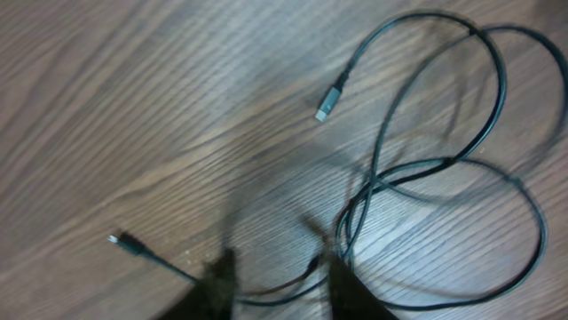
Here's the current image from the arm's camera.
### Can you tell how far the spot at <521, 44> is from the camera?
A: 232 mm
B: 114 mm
A

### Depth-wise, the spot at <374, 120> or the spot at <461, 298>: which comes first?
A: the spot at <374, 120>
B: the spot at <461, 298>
A

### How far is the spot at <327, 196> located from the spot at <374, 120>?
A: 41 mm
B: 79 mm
B

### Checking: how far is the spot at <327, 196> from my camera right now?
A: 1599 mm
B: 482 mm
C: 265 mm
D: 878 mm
C

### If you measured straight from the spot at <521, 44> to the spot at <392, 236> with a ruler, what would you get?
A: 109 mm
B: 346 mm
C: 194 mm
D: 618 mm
C

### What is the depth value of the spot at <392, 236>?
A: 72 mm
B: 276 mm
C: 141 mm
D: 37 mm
B

